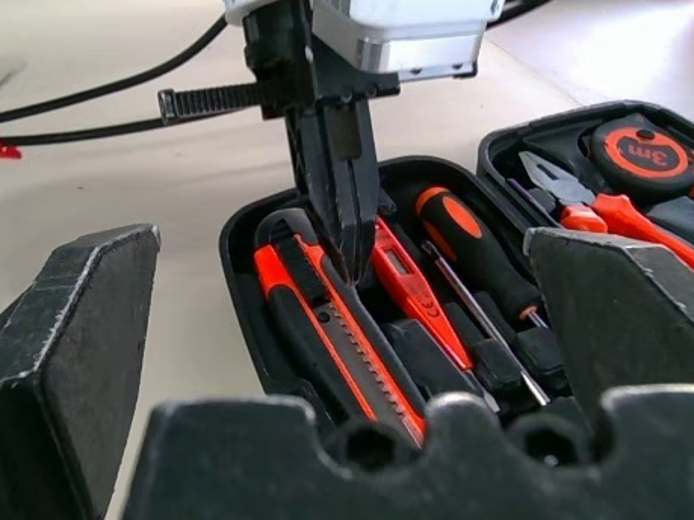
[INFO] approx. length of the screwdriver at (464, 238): 0.088 m
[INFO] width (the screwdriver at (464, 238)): 0.022 m
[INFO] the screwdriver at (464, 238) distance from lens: 0.279 m
